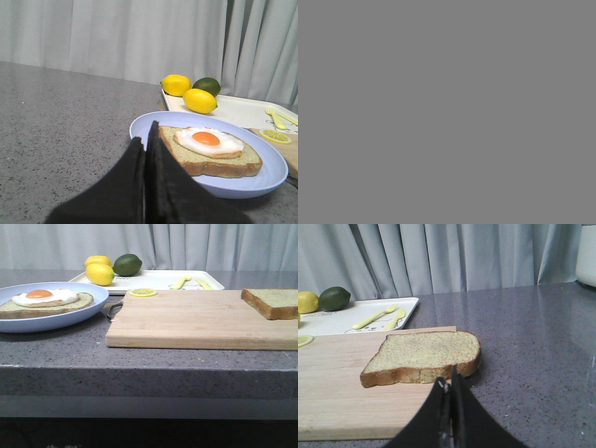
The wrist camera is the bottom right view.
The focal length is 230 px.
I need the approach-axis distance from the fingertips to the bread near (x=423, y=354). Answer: around 166 millimeters
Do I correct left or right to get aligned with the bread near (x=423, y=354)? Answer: left
